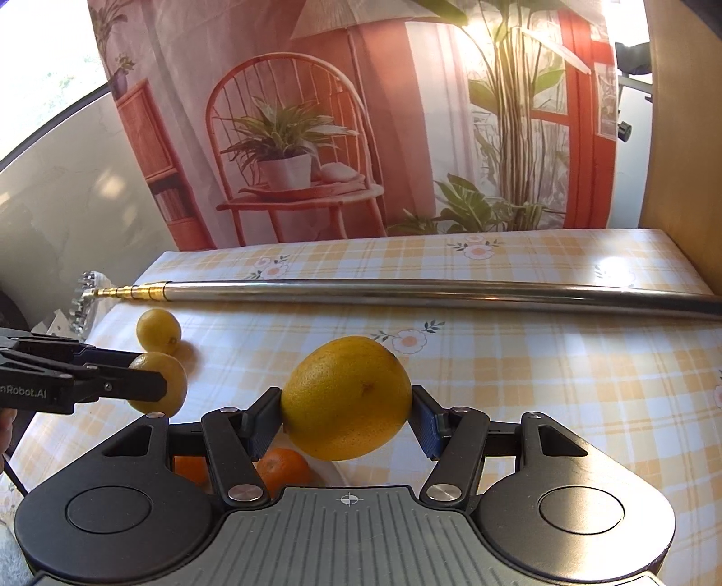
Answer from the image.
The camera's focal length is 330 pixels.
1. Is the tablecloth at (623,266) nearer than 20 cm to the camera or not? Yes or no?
No
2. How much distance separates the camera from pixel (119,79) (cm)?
About 62.5 cm
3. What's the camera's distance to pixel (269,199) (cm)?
About 80.6 cm
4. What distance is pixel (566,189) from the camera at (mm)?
About 520 mm
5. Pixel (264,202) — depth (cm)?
About 82.0 cm
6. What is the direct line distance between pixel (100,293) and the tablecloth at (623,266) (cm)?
About 84.8 cm
